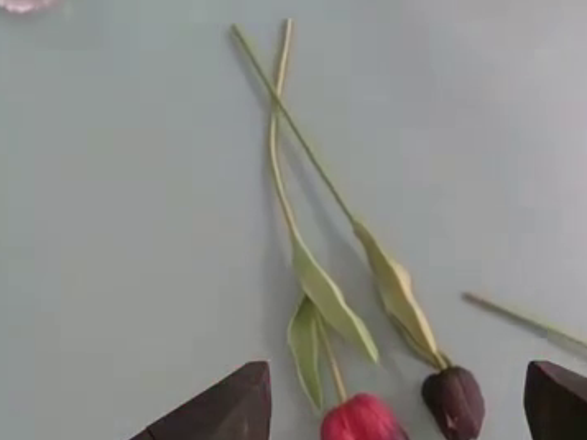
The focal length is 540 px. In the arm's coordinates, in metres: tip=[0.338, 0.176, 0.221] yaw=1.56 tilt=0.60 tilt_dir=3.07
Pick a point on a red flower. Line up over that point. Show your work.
Red flower: pixel (359, 439)
Where the gripper would land: (364, 409)
Error right in the image ≈ -0.002 m
Error up in the image ≈ -0.017 m
Image right, in the arm's axes = (cos(yaw), sin(yaw)) = (cos(1.56), sin(1.56)) = (0.011, 1.000)
Image up, in the arm's axes = (-sin(yaw), cos(yaw)) = (-1.000, 0.011)
Move = error right · image right + error up · image up = -0.002 · (0.011, 1.000) + (-0.017) · (-1.000, 0.011) = (0.017, -0.002) m
New position = tip + move = (0.338, 0.176) + (0.017, -0.002) = (0.355, 0.174) m
Length of the move = √(0.017² + (-0.002)²) = 0.017 m
Lined up before the move (within 0.02 m)? 0.017 < 0.02, so yes
